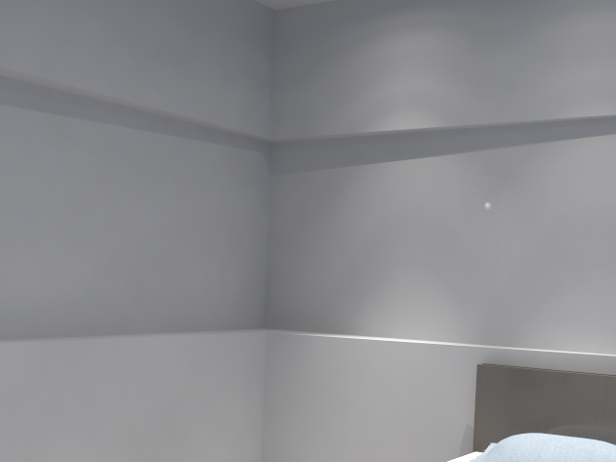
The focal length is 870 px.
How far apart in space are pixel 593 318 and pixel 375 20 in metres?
1.95

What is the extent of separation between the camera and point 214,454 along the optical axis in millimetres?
4415

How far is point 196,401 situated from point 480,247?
1.62 metres

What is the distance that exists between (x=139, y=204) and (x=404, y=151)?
143 cm

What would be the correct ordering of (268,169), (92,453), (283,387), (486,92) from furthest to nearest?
(268,169) → (283,387) → (486,92) → (92,453)

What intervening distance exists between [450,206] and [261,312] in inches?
52.2

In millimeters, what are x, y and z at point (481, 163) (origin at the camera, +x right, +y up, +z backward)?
(880, 340, -4376)

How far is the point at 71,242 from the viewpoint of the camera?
3939mm

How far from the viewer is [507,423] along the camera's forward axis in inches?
156

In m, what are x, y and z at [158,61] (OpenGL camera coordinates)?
(-0.72, 0.82, -4.24)

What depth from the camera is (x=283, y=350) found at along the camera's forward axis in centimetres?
468

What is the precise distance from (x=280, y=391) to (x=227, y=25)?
1988mm

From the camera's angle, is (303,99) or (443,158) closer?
(443,158)

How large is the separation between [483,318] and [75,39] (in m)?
2.33

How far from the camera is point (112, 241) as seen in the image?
4139 mm

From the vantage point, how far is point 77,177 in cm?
397

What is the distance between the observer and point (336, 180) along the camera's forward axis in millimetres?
4876

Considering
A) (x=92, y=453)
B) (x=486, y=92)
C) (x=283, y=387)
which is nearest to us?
(x=92, y=453)

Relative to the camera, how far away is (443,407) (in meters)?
4.23

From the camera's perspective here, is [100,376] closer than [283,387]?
Yes

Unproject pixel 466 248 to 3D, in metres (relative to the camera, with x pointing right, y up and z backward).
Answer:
(0.81, -0.09, -4.39)

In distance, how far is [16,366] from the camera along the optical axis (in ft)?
11.5

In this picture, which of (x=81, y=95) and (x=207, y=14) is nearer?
(x=81, y=95)
